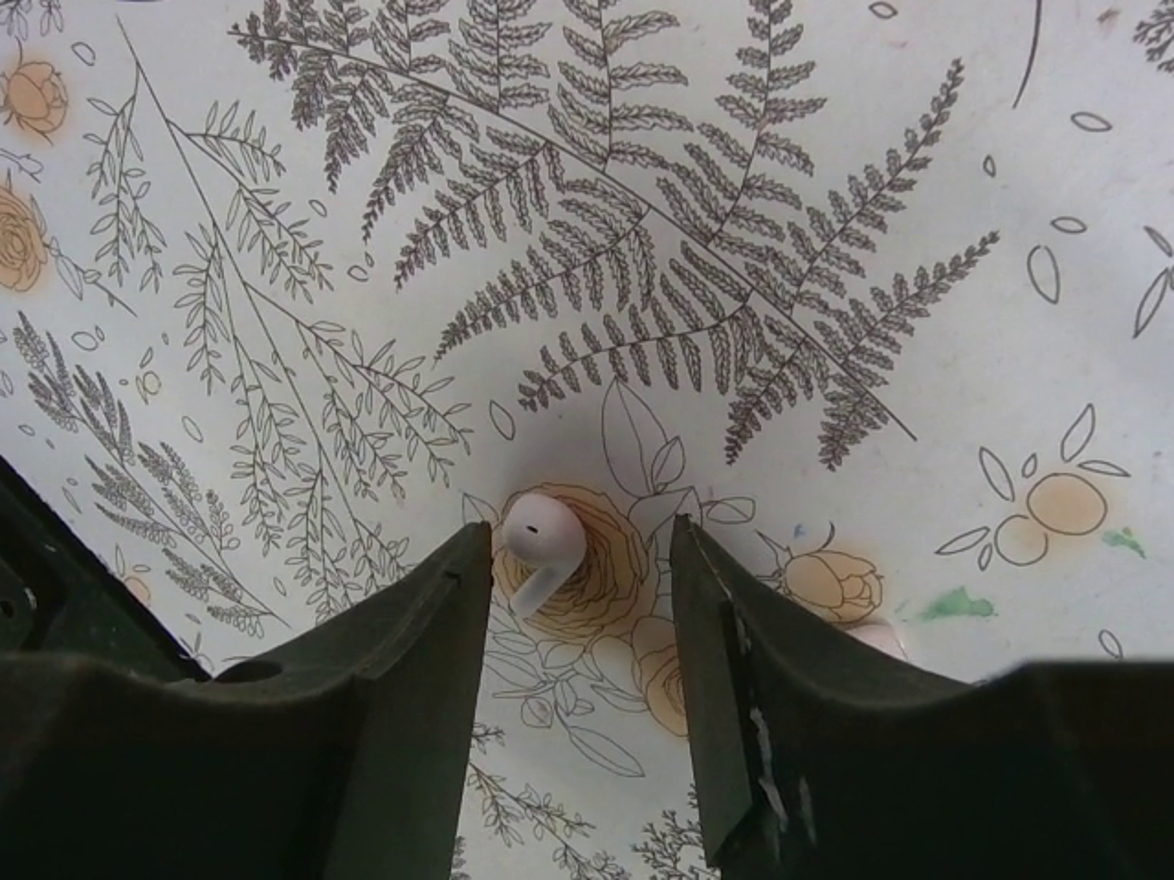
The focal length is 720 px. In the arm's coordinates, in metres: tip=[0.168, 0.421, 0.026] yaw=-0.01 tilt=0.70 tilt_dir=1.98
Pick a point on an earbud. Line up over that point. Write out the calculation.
Earbud: at (543, 532)
Spot straight below the gripper: (586, 535)
Gap right in the picture ≈ -0.007 m
Gap up in the picture ≈ 0.001 m
Picture right, in the arm's axes = (cos(yaw), sin(yaw)) = (cos(-0.01), sin(-0.01)) = (1.000, -0.010)
Picture up, in the arm's axes = (-sin(yaw), cos(yaw)) = (0.010, 1.000)
Move = gap right · picture right + gap up · picture up = -0.007 · (1.000, -0.010) + 0.001 · (0.010, 1.000) = (-0.007, 0.001) m
Goal = tip + move = (0.168, 0.421) + (-0.007, 0.001) = (0.161, 0.422) m
Length of the move = √((-0.007)² + 0.001²) = 0.007 m
Lined up to begin with (within 0.02 m)? 0.007 < 0.02, so yes
